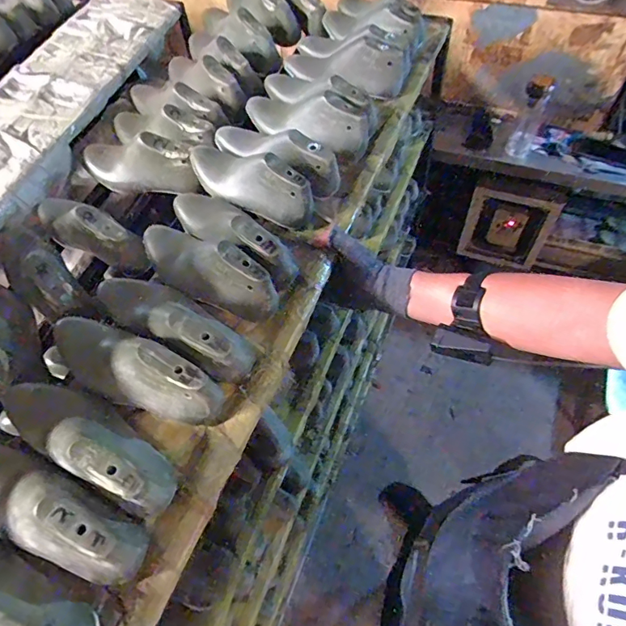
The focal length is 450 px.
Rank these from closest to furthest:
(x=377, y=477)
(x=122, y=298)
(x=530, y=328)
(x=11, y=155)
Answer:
(x=530, y=328)
(x=122, y=298)
(x=11, y=155)
(x=377, y=477)

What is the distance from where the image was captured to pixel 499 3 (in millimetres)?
1085

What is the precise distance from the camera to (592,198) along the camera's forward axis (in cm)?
129.8

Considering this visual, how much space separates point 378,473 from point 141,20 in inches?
52.91

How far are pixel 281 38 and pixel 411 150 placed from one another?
0.397 m

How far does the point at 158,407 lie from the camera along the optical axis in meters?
0.494

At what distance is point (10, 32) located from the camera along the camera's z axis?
1054 mm

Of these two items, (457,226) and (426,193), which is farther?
(457,226)

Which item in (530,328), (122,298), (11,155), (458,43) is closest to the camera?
(530,328)

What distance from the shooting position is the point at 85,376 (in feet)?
1.746

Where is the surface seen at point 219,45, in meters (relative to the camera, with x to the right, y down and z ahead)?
(-0.189, -0.541, 0.921)

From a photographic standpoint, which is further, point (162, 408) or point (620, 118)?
point (620, 118)

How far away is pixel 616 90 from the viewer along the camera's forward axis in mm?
1112

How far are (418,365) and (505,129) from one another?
31.10 inches

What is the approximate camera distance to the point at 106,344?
0.552 metres

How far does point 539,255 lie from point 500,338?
1.249 meters

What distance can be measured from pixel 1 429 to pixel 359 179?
574mm

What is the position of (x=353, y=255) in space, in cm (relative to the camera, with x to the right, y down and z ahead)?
(5.6, -7.9, 62.1)

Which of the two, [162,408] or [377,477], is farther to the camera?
[377,477]

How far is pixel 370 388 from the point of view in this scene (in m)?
1.516

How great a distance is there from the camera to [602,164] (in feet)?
3.856

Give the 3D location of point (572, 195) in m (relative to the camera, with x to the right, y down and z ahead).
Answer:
(0.737, -0.334, 1.293)

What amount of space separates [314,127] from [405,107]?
0.202 m
